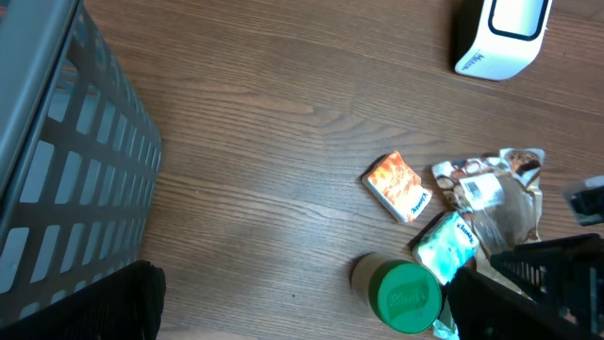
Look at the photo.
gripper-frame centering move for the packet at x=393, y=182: Right by 0.107 m; down by 0.101 m.
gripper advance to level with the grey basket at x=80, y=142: 0.075 m.
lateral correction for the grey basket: Left.
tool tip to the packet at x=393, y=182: 0.292 m.
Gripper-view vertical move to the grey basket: Up.
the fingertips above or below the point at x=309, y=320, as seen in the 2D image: Above.
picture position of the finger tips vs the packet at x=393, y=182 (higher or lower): Lower.
